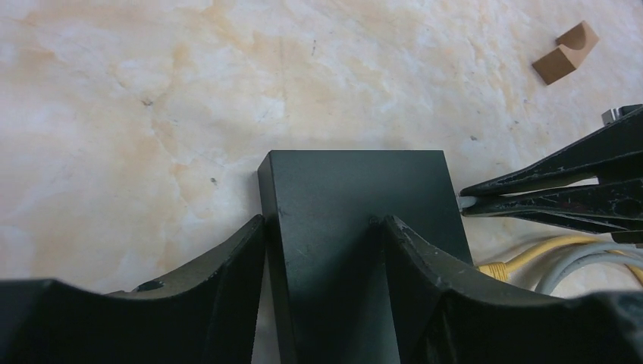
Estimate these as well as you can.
<question>Is the wooden block to your left, gripper-wise? Answer yes or no.</question>
<answer>No.</answer>
<question>Along the tool's pointing axis, how far past the tip is the wooden block? (in centimetres) Leave out the unit.</question>
<answer>18.0</answer>
